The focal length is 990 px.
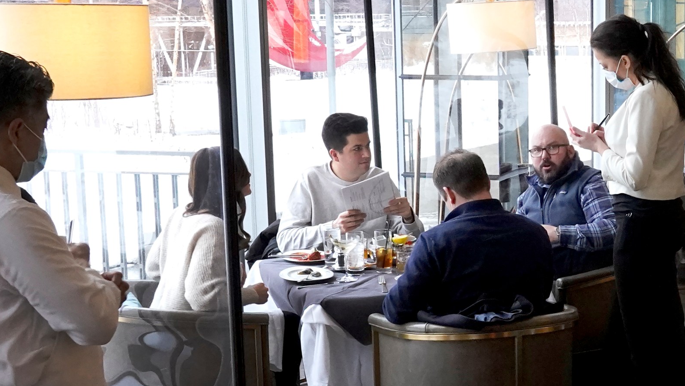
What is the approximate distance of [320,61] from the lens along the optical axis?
228 inches

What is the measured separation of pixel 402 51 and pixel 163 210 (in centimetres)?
374

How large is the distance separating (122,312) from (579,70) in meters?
5.90

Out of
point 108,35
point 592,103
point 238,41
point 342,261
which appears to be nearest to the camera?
point 108,35

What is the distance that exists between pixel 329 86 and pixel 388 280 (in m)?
2.44

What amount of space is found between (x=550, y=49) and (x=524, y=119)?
3.24ft

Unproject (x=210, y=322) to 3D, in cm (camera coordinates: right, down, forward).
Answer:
(-36, 35, 271)

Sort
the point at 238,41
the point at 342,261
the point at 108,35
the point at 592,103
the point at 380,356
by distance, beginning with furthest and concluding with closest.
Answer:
the point at 592,103, the point at 238,41, the point at 342,261, the point at 380,356, the point at 108,35

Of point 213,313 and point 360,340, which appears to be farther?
point 360,340

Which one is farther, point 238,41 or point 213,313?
point 238,41

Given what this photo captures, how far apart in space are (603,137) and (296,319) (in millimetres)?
1486

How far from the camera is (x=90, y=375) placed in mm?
2020

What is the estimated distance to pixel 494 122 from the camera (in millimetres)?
6087

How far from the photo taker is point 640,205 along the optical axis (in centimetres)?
374

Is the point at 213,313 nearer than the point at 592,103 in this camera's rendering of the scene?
Yes

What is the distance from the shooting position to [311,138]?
5.80 m

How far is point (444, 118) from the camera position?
615cm

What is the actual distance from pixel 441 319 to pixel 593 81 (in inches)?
212

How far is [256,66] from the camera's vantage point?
5.35m

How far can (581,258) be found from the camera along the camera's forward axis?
401cm

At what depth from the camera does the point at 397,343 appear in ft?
10.3

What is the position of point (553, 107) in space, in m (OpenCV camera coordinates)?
(1.08, -0.44, 5.08)

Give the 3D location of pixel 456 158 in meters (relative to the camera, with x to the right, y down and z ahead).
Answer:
(0.37, -0.11, 3.26)
